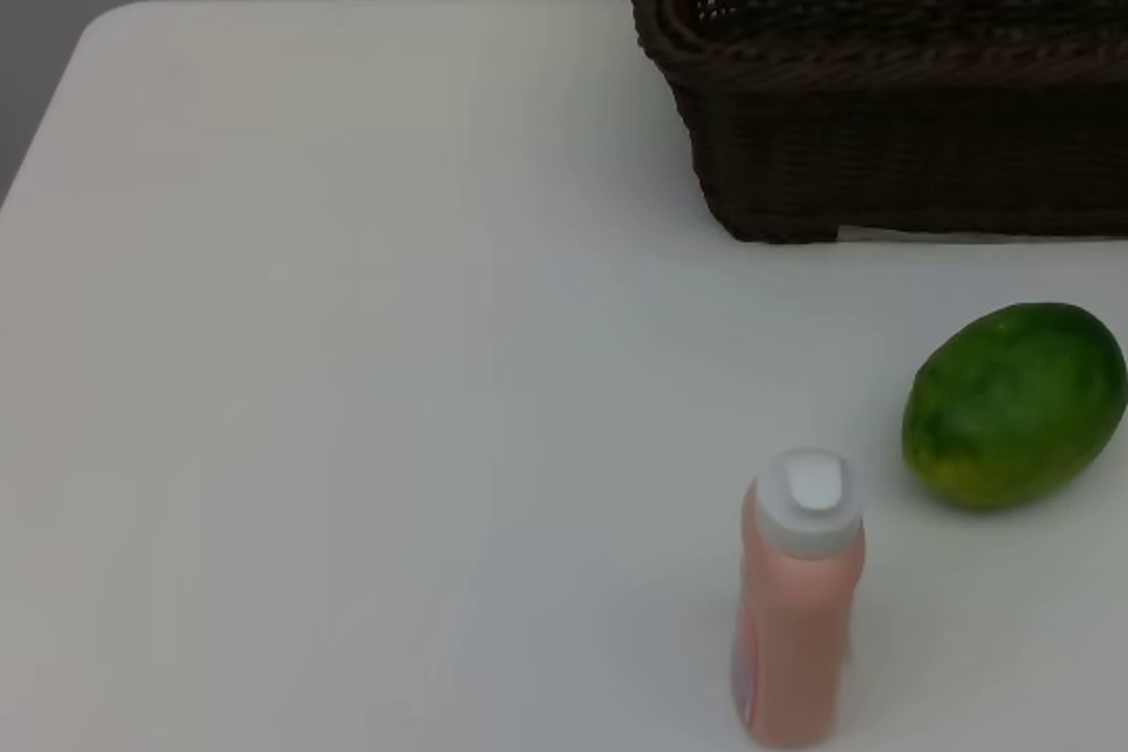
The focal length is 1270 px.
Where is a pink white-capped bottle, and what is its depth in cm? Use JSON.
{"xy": [799, 600], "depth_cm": 33.0}
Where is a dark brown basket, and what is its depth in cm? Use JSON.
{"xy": [982, 141], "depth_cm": 48.9}
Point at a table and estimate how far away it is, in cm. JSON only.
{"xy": [379, 412], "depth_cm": 48.5}
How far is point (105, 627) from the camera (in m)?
0.425
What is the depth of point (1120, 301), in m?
0.525
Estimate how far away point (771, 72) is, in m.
0.453
